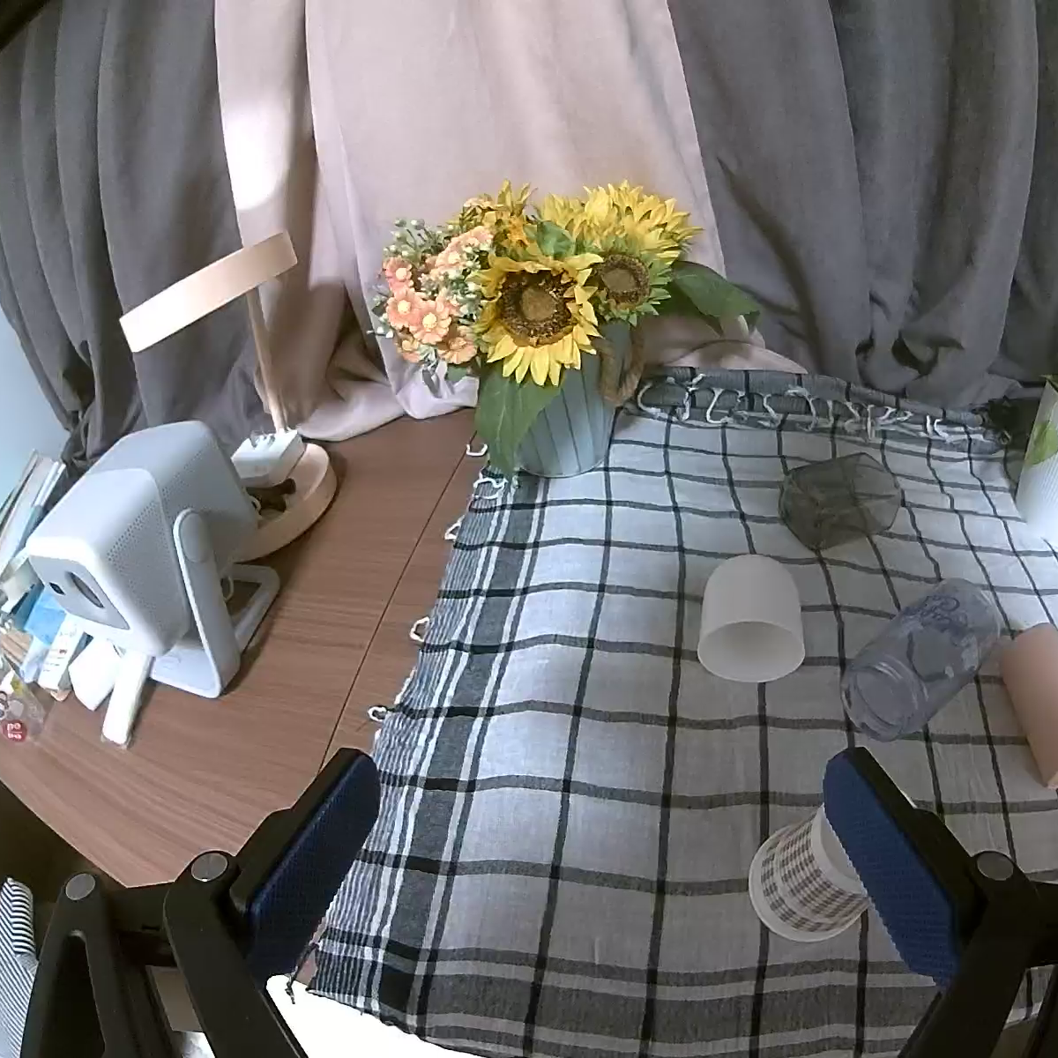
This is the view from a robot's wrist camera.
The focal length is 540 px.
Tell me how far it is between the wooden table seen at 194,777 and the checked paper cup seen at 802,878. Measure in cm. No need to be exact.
distance from the wooden table seen at 194,777 to the checked paper cup seen at 802,878 is roughly 42 centimeters

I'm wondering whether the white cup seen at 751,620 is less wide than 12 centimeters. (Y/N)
Y

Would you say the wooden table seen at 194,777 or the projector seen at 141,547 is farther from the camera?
In this photo, of the wooden table seen at 194,777 and the projector seen at 141,547, the more distant one is the wooden table.

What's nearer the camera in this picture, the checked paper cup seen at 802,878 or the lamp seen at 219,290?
Of the lamp seen at 219,290 and the checked paper cup seen at 802,878, the one nearer the lens is the checked paper cup.

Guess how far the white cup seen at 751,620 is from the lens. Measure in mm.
Seen from the camera, the white cup seen at 751,620 lies at a depth of 311 millimeters.

